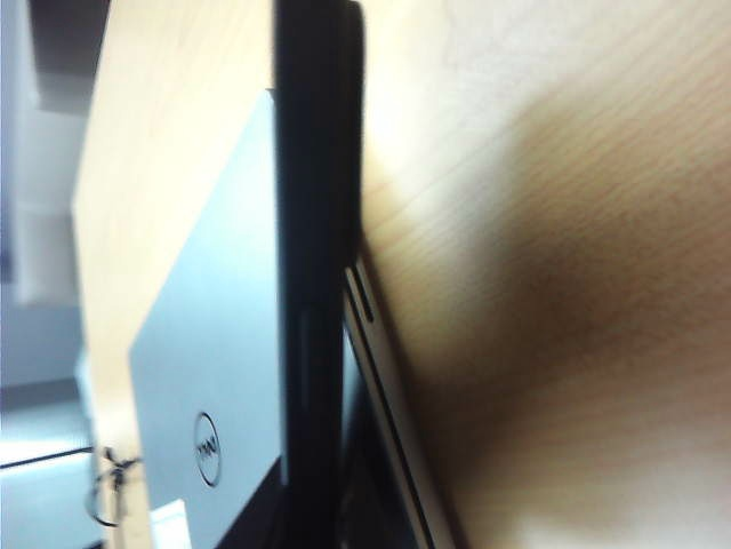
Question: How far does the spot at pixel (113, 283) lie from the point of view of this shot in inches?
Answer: About 23.1 inches

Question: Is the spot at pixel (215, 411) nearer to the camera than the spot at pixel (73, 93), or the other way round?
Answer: The spot at pixel (215, 411)

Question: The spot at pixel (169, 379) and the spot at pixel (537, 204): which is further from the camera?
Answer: The spot at pixel (169, 379)

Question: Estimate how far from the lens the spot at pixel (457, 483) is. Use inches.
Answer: About 6.4 inches

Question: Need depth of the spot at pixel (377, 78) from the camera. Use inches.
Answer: About 7.2 inches

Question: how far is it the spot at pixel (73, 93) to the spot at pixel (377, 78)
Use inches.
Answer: About 76.8 inches

